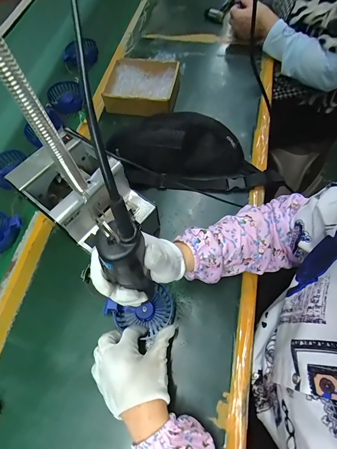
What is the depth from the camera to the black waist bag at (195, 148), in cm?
50.9
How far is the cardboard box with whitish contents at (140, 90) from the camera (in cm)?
59.5
